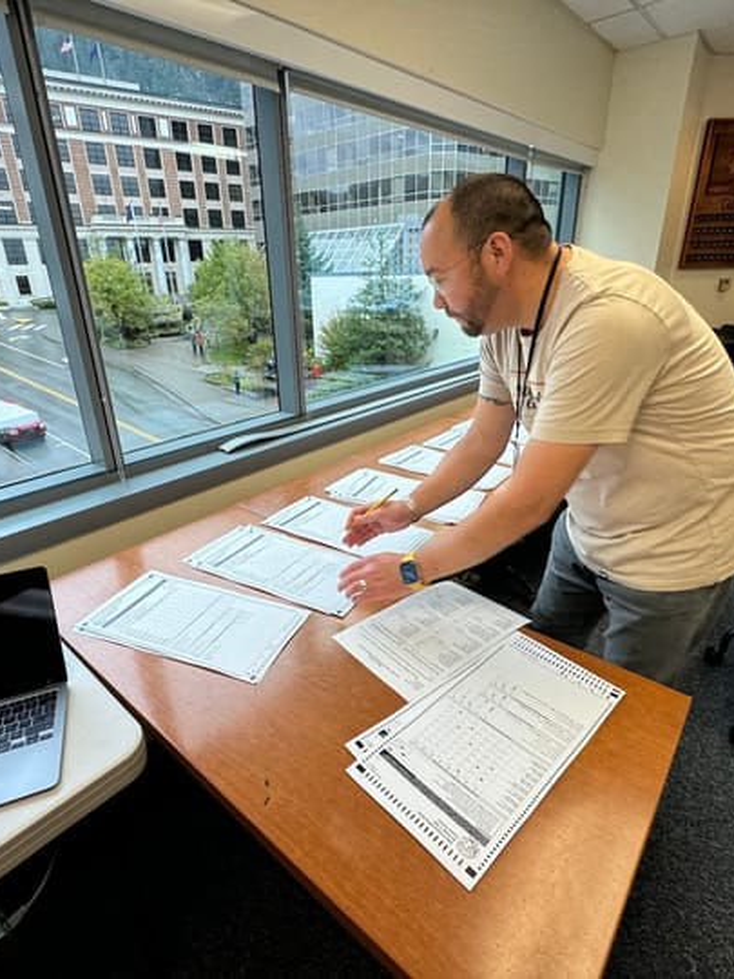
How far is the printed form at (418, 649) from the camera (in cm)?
98.3
